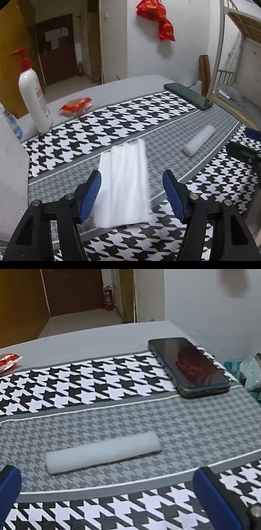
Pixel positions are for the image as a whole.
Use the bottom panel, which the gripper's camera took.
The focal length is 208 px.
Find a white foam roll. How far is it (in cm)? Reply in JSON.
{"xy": [102, 453], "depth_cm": 18.6}
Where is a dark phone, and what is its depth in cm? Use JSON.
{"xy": [191, 368], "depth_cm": 27.4}
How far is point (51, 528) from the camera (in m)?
0.14
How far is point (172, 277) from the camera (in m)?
1.00
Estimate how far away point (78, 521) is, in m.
0.15
